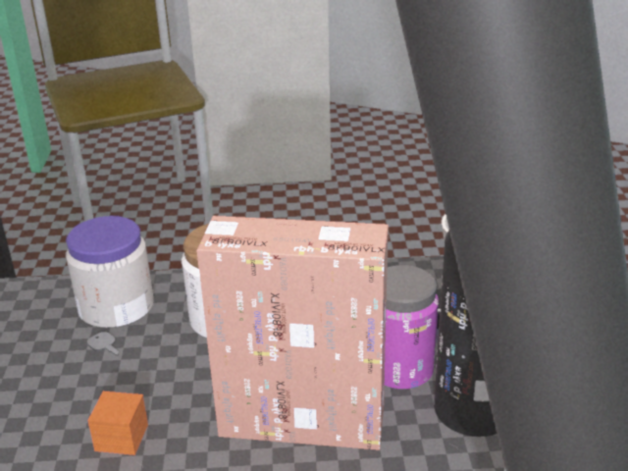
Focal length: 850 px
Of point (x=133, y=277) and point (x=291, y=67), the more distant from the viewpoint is point (x=291, y=67).
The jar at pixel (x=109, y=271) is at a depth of 88.0 centimetres.
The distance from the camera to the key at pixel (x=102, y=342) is 89.9 centimetres.
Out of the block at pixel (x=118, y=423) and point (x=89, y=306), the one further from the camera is point (x=89, y=306).
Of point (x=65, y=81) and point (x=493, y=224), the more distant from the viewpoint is point (x=65, y=81).
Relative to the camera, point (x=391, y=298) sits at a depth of 77.5 centimetres.
